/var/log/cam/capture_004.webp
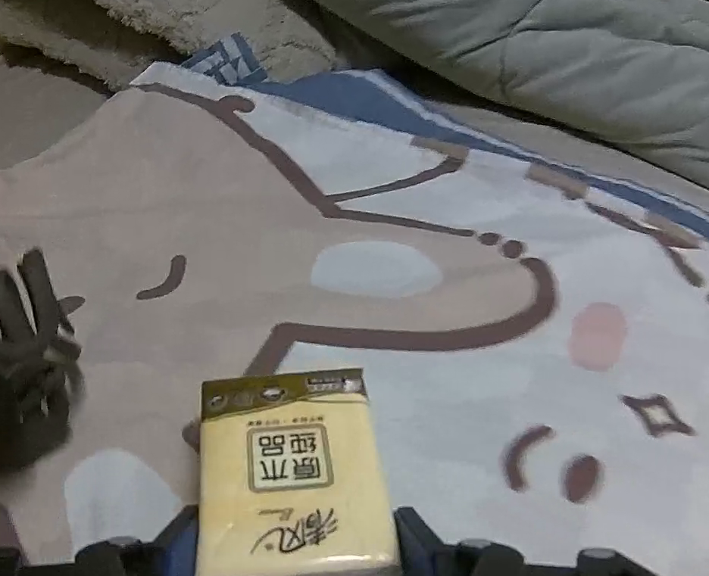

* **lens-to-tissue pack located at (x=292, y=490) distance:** 124 millimetres
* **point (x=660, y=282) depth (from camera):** 281 millimetres
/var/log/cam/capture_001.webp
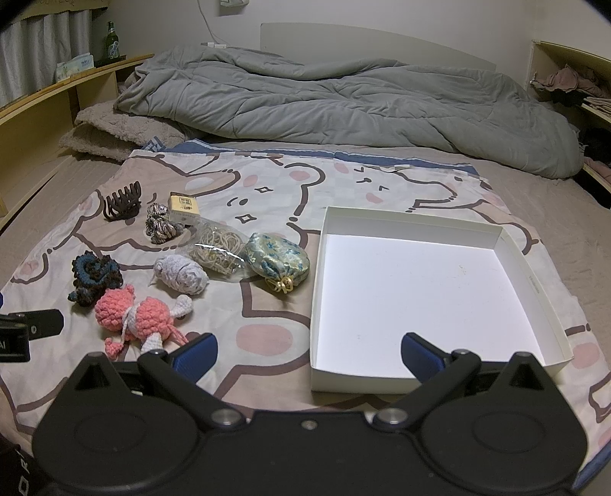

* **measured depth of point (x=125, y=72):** 869 millimetres
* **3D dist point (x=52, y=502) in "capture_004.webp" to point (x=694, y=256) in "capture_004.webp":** 361 millimetres
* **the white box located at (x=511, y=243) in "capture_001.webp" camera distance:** 383 millimetres
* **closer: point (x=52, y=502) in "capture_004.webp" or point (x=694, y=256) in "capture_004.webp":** point (x=52, y=502) in "capture_004.webp"
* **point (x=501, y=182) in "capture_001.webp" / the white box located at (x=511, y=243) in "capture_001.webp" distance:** 434 millimetres
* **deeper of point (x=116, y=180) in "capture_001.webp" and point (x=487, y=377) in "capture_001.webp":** point (x=116, y=180) in "capture_001.webp"
